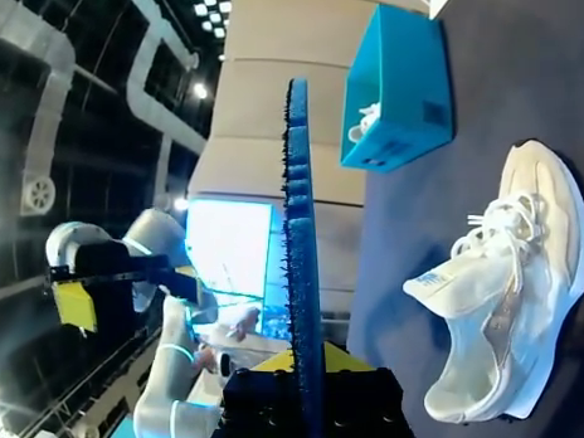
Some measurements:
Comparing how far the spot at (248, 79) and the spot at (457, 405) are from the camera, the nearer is the spot at (457, 405).
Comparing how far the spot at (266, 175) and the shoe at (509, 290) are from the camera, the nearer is the shoe at (509, 290).
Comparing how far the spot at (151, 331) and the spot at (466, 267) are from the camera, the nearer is the spot at (466, 267).
